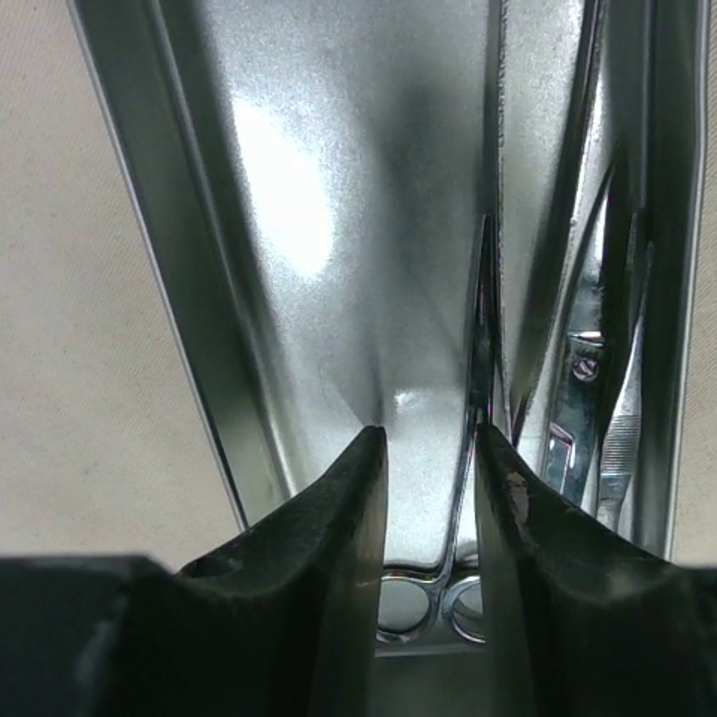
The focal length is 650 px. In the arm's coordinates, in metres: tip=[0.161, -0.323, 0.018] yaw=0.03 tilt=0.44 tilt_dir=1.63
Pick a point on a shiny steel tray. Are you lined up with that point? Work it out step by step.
Shiny steel tray: pixel (416, 165)
Spot straight below the gripper: (429, 429)
Offset right in the image ≈ -0.002 m
Offset up in the image ≈ 0.061 m
Image right, in the arm's axes = (cos(yaw), sin(yaw)) = (cos(0.03), sin(0.03)) = (1.000, 0.030)
Image up, in the arm's axes = (-sin(yaw), cos(yaw)) = (-0.030, 1.000)
Move = offset right · image right + offset up · image up = -0.002 · (1.000, 0.030) + 0.061 · (-0.030, 1.000) = (-0.004, 0.061) m
Target = tip + move = (0.161, -0.323) + (-0.004, 0.061) = (0.157, -0.262) m
Distance to move = √((-0.004)² + 0.061²) = 0.061 m
Lined up (within 0.02 m)? 0.061 ≥ 0.02, so no
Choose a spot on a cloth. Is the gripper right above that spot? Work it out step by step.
Cloth: pixel (2, 436)
Spot straight below the gripper: (429, 429)
Offset right in the image ≈ -0.104 m
Offset up in the image ≈ -0.003 m
Image right, in the arm's axes = (cos(yaw), sin(yaw)) = (cos(0.03), sin(0.03)) = (1.000, 0.030)
Image up, in the arm's axes = (-sin(yaw), cos(yaw)) = (-0.030, 1.000)
Move = offset right · image right + offset up · image up = -0.104 · (1.000, 0.030) + (-0.003) · (-0.030, 1.000) = (-0.104, -0.006) m
Target = tip + move = (0.161, -0.323) + (-0.104, -0.006) = (0.057, -0.329) m
Distance to move = √((-0.104)² + (-0.006)²) = 0.104 m
Lined up (within 0.02 m)? 0.104 ≥ 0.02, so no
